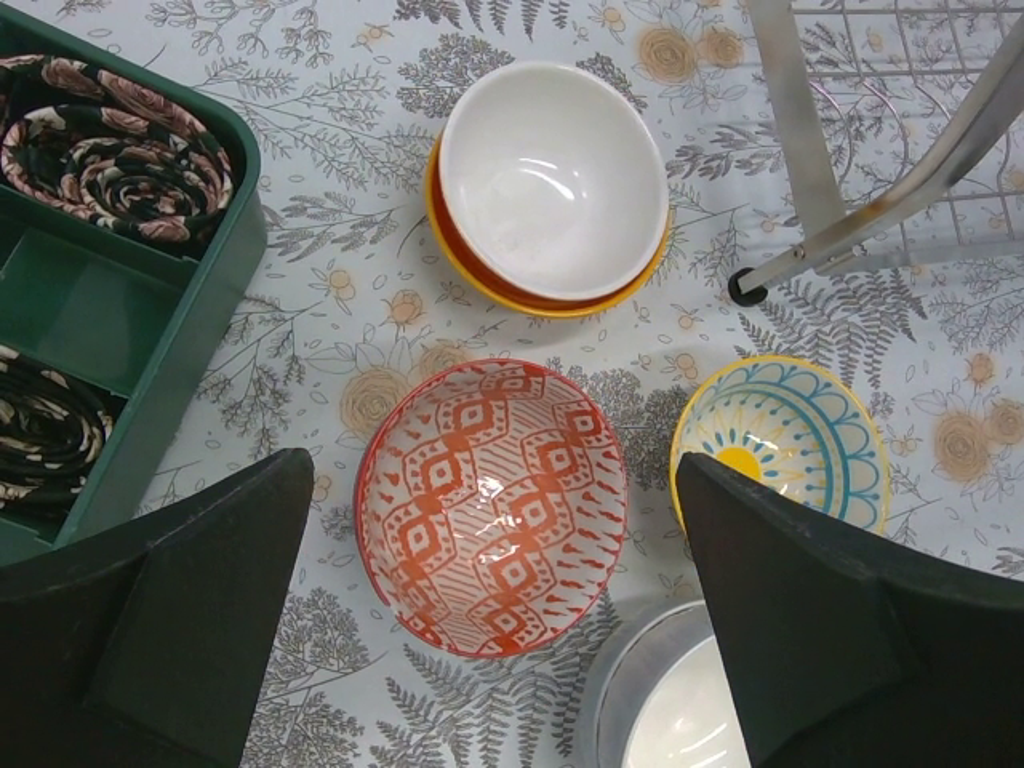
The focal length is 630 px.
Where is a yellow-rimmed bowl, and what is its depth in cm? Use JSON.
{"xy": [773, 416], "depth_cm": 35.4}
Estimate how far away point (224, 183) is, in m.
0.256
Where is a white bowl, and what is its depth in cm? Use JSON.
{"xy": [552, 172], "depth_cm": 33.8}
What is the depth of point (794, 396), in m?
0.337
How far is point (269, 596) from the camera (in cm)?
12.4
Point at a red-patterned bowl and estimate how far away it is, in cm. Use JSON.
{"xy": [492, 479], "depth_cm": 29.6}
